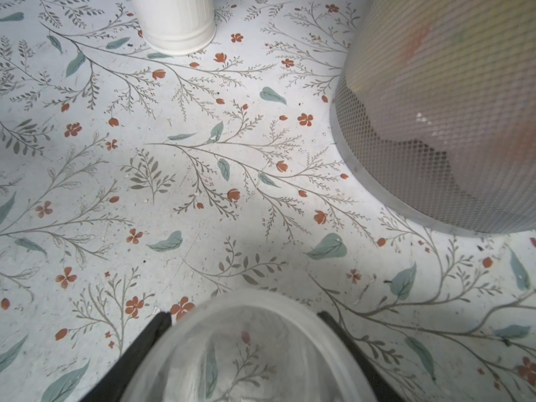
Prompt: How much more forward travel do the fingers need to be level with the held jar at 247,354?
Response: 2.9 cm.

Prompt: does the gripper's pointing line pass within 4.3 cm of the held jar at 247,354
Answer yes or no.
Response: No.

